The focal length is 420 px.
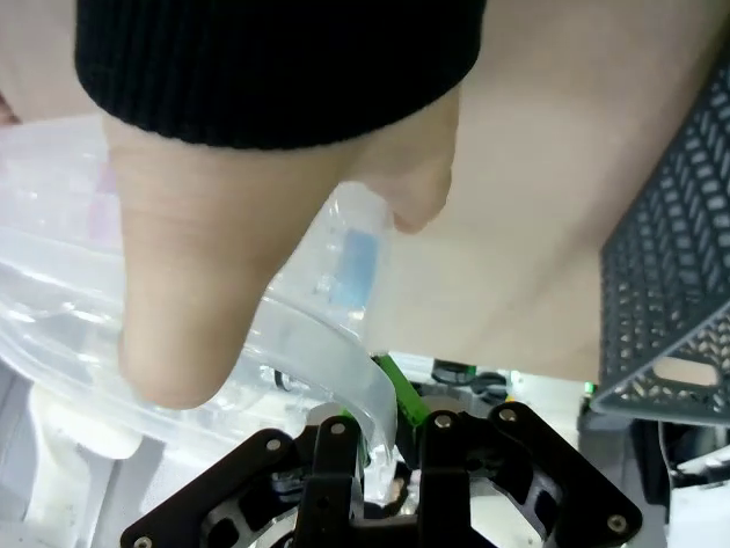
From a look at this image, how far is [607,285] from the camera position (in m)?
0.273

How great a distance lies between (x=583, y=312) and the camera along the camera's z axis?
1.237 ft

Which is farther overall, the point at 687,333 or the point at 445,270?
the point at 445,270

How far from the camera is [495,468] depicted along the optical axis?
0.342ft

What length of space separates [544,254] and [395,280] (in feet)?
0.469

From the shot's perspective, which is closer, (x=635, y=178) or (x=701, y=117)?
(x=701, y=117)

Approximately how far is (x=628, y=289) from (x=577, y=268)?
3.44 inches

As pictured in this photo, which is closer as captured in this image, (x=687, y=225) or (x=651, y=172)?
(x=687, y=225)

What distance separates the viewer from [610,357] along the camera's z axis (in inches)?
9.36

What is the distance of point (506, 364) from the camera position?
50.8cm

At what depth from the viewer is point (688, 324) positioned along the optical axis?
0.164 metres

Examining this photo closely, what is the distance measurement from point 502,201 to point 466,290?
0.123m

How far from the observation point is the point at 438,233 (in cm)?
33.1

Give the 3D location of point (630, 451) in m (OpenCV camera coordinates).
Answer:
(1.648, 1.091, 2.076)

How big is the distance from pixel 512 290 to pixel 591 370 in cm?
21.5

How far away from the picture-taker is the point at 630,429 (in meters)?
2.148

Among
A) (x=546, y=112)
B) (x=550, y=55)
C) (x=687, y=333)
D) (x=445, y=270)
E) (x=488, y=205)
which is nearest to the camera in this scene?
(x=687, y=333)

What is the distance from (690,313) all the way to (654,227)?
74 millimetres

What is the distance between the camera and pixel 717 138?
15.4 centimetres

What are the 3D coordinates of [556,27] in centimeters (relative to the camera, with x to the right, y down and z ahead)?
(9.8, -12.8, 17.5)

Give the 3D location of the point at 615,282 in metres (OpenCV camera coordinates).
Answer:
(0.177, 0.005, 0.261)

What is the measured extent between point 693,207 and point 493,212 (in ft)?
0.485

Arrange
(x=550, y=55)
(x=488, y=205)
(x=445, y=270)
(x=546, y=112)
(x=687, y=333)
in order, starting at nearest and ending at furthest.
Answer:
(x=687, y=333), (x=550, y=55), (x=546, y=112), (x=488, y=205), (x=445, y=270)
